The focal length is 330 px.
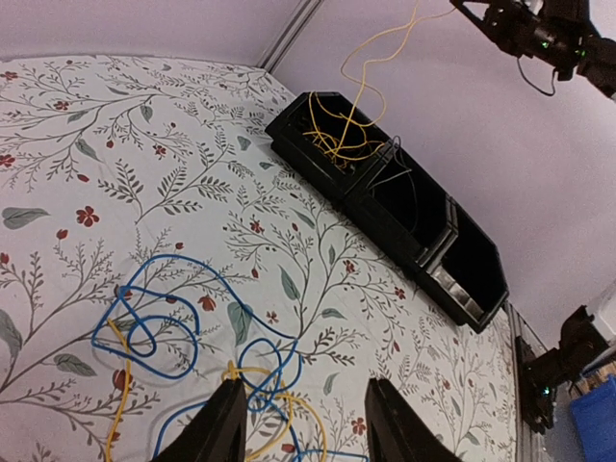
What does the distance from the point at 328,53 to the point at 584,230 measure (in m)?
0.638

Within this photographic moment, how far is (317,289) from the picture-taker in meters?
0.277

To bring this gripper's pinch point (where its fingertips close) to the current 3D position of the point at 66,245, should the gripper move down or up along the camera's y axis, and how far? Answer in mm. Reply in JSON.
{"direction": "up", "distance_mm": 40}

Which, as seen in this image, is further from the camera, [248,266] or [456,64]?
[456,64]

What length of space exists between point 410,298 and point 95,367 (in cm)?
32.3

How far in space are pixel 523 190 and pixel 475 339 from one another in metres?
0.317

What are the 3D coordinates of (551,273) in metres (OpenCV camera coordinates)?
(0.514, 0.097, 0.547)

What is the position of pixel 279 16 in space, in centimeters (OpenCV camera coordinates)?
(-5.2, -42.2, 56.6)

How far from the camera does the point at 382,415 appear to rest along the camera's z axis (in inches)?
3.05

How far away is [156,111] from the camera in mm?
307

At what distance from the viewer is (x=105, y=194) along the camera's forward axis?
0.672ft

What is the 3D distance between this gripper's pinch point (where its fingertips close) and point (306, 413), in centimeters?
11.8

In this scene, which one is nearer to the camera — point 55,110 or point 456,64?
point 55,110

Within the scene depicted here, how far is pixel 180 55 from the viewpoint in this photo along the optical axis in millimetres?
463

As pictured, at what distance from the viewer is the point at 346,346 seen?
9.88 inches

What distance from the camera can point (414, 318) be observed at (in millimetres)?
340

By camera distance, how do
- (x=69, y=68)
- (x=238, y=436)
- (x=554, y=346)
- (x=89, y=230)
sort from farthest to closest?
(x=554, y=346), (x=69, y=68), (x=89, y=230), (x=238, y=436)

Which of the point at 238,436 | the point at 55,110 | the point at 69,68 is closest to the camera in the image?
the point at 238,436

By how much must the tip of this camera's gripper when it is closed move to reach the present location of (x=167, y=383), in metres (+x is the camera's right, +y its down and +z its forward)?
(-0.074, 0.033, 0.059)

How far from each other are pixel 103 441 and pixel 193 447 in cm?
10.3

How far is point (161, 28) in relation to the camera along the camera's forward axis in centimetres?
39.0

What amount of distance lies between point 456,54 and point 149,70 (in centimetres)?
51.7

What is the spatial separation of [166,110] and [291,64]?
0.423 m

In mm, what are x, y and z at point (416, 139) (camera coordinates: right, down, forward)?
(214, -170, 595)

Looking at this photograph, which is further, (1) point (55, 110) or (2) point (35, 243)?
(1) point (55, 110)

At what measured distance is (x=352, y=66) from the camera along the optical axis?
0.600 metres

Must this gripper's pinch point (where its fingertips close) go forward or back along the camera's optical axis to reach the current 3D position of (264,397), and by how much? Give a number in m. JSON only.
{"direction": "forward", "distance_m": 0.084}
